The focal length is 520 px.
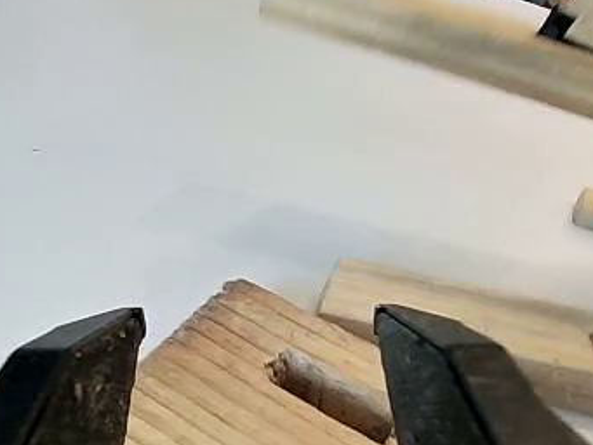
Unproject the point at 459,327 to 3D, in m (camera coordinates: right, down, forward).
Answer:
(0.025, 0.017, 0.084)

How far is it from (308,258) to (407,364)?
0.486ft

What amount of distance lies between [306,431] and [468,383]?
0.085 m

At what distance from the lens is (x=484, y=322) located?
0.199 metres

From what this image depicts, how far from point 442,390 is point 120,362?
0.166 feet

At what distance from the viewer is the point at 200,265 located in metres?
0.215

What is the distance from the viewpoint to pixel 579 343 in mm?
198

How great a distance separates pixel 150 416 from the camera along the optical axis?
0.444ft

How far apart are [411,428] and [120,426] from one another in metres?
0.048

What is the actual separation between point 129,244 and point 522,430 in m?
0.184

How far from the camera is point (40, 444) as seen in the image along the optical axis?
56 millimetres

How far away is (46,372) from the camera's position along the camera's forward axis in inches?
2.50

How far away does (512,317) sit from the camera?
0.203 meters

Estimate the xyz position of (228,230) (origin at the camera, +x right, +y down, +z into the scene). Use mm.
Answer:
(-31, 4, 236)

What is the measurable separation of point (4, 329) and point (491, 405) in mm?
163

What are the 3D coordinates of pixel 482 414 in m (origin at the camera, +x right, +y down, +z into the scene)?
(0.022, 0.023, 0.063)

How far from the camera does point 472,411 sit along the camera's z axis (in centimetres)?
6.4

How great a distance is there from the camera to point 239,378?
0.499 ft
